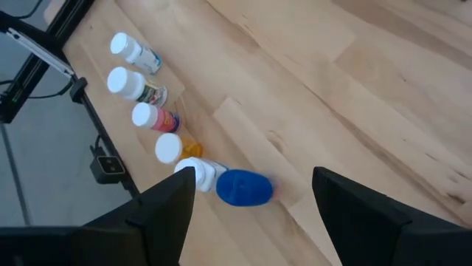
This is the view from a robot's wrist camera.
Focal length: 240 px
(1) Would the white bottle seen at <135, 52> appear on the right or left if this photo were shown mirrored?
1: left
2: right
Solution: 2
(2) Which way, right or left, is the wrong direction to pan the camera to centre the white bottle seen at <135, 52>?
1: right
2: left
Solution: 1
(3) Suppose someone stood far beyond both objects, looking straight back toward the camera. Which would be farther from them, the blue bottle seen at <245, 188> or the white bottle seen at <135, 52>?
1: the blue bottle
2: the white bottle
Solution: 1
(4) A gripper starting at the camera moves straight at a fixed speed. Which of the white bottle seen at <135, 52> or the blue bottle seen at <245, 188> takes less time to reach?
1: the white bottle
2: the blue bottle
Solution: 2
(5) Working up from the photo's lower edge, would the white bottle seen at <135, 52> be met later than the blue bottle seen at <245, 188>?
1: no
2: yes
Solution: 2
